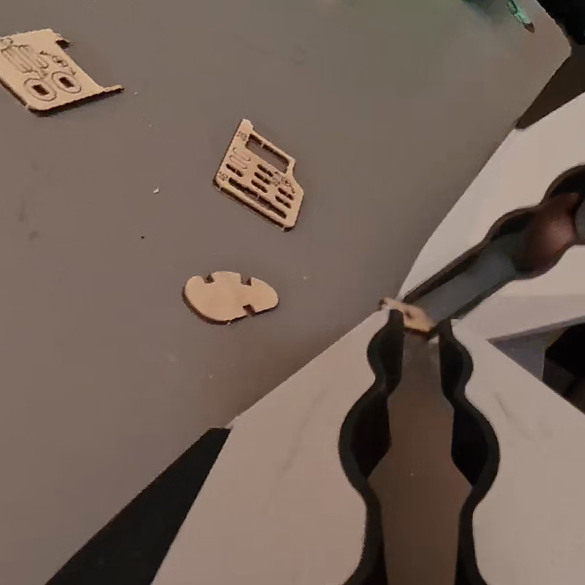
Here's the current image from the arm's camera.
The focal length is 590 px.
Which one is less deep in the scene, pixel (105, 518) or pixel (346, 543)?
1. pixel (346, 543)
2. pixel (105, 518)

1.

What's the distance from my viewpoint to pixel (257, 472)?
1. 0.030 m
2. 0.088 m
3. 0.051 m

2.

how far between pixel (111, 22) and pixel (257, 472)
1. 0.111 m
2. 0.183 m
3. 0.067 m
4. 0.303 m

2.

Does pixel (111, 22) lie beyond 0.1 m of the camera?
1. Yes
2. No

1.

